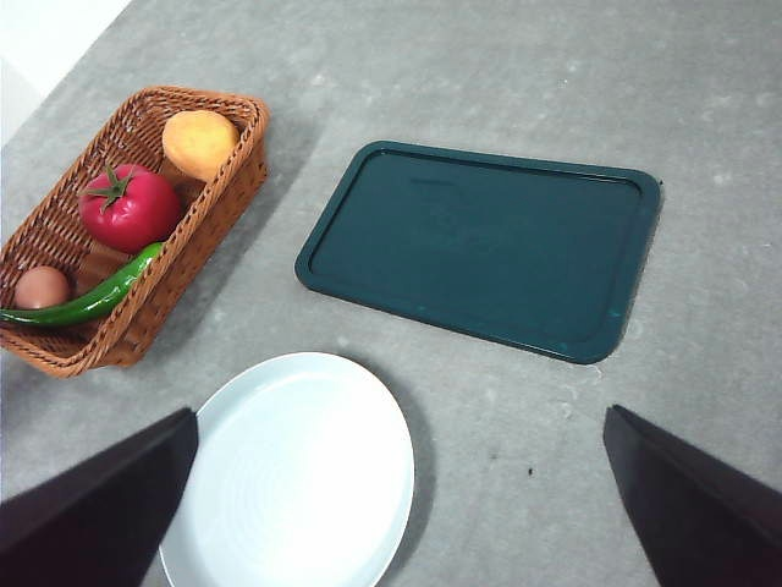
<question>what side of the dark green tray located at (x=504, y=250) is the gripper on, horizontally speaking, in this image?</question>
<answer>left</answer>
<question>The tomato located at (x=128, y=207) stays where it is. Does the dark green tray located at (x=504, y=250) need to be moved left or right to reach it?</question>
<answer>left</answer>
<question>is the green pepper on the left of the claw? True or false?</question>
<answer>True.</answer>
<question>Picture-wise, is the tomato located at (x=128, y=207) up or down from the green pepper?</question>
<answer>up</answer>
